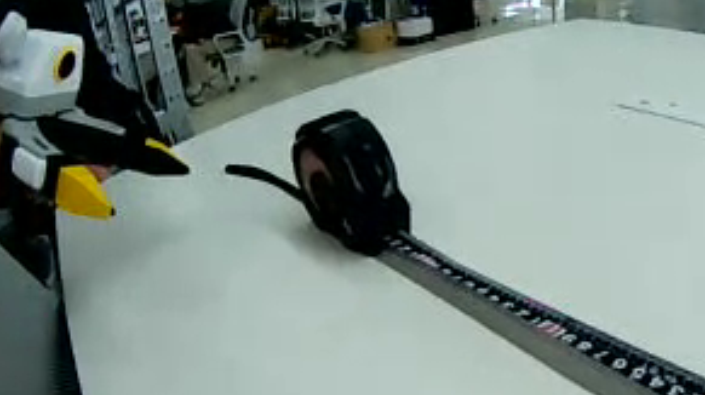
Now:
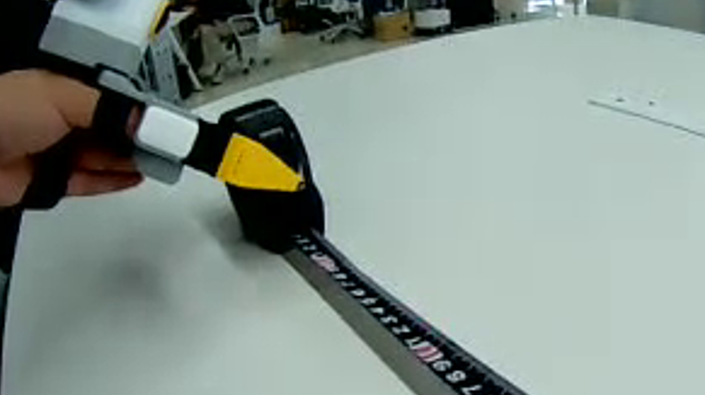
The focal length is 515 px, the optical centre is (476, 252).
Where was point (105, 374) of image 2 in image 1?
[212, 384]
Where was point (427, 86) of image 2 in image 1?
[455, 95]
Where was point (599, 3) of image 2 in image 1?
[578, 4]
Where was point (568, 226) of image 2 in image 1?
[629, 218]
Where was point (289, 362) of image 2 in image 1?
[413, 353]
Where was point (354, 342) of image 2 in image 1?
[471, 330]
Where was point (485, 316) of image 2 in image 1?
[582, 298]
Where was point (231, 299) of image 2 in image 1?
[327, 301]
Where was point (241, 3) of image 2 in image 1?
[224, 21]
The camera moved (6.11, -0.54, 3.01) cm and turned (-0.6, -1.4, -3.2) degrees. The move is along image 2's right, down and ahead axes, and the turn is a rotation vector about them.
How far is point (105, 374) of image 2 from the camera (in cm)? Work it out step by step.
In image 1: (212, 384)
Lens distortion: too large to triangulate
Depth by eye ≈ 22.1 cm
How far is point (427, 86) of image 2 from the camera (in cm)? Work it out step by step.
In image 1: (455, 95)
Lens distortion: too large to triangulate
Depth by eye ≈ 61.6 cm
